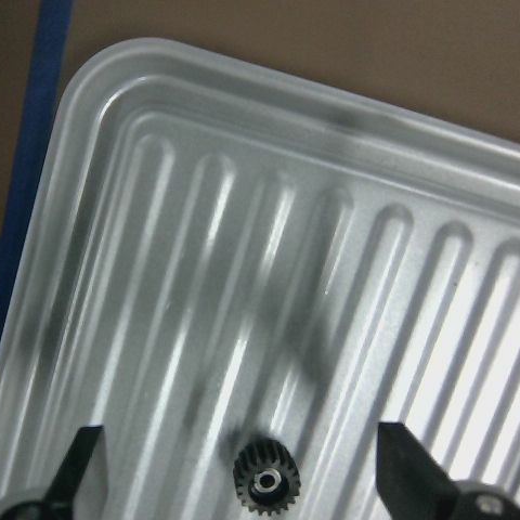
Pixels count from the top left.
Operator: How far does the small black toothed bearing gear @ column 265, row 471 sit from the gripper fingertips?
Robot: 0.016 m
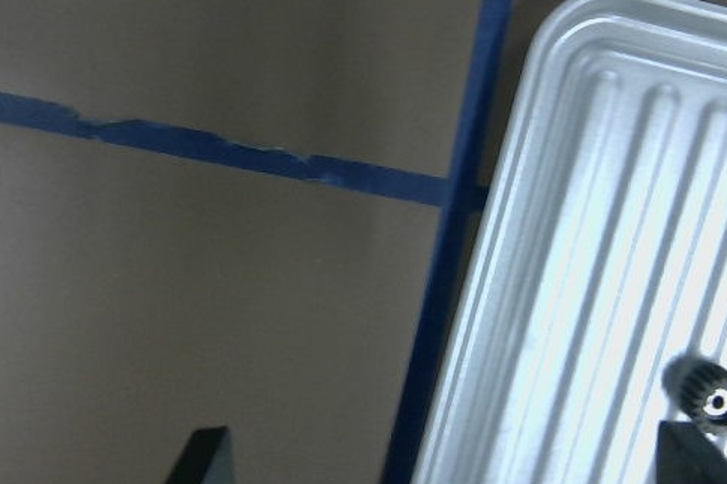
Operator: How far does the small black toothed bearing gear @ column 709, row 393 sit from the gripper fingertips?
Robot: 0.119 m
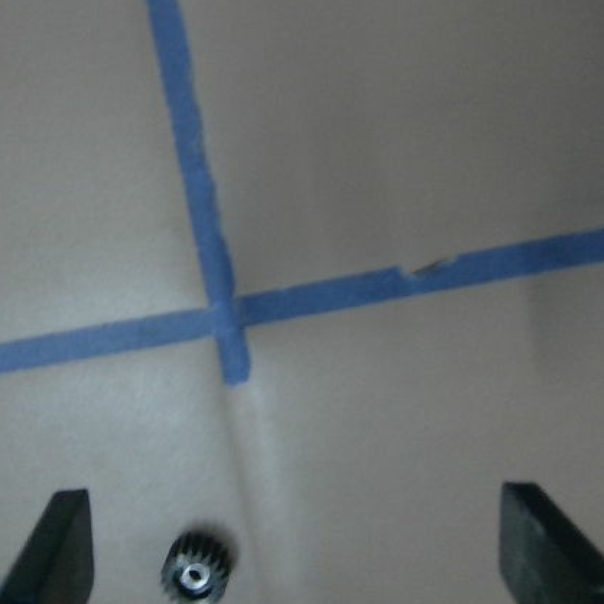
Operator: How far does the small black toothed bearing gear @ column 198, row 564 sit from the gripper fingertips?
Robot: 0.080 m
